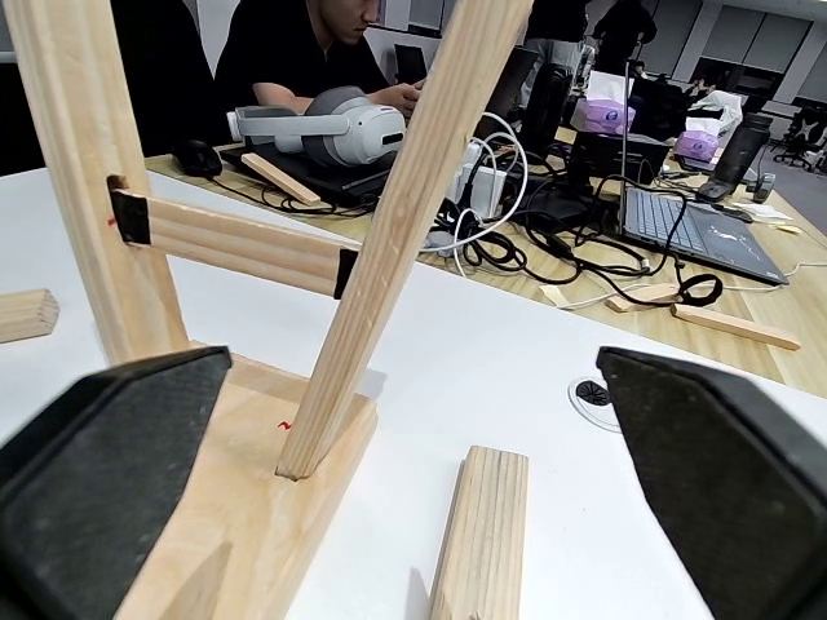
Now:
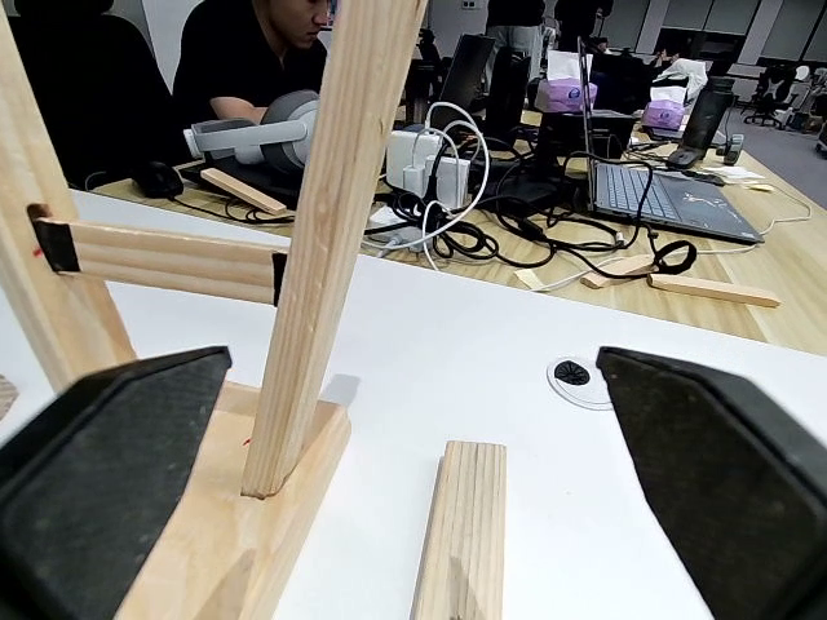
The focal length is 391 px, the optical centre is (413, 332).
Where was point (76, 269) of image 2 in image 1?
[147, 242]
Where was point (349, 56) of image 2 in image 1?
[451, 74]
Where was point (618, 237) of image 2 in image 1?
[644, 263]
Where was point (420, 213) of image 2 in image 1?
[453, 219]
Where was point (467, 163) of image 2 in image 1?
[503, 174]
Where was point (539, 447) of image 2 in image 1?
[558, 461]
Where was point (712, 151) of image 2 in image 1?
[742, 187]
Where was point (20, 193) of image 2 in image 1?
[102, 163]
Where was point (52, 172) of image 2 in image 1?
[132, 146]
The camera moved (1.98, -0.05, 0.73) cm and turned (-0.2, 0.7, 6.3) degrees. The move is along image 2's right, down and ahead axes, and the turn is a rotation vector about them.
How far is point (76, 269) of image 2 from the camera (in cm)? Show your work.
Same point in image 1: (147, 242)
Lens distortion: small
Corrected for the turn = (147, 242) rotated by (0.2, -0.7, -6.3) degrees = (131, 270)
Parallax in x = 131 − 76 = 55 px
Pixels from centre = 131 − 413 = -282 px
Depth = (focal length × move right − pixels from centre × move ahead) ÷ parallax = (391 × 1.98 − (-282) × 0.73) ÷ 55 = (774.18 − (-205.86)) ÷ 55 = 980.04 ÷ 55 = 17.8 cm
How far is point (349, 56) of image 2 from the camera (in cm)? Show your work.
Same point in image 1: (451, 74)
Lens distortion: small
Corrected for the turn = (451, 74) rotated by (0.2, -0.7, -6.3) degrees = (418, 70)
Parallax in x = 418 − 349 = 69 px
Pixels from centre = 418 − 413 = 5 px
Depth = (focal length × move right − pixels from centre × move ahead) ÷ parallax = (391 × 1.98 − 5 × 0.73) ÷ 69 = (774.18 − 3.65) ÷ 69 = 770.53 ÷ 69 = 11.2 cm
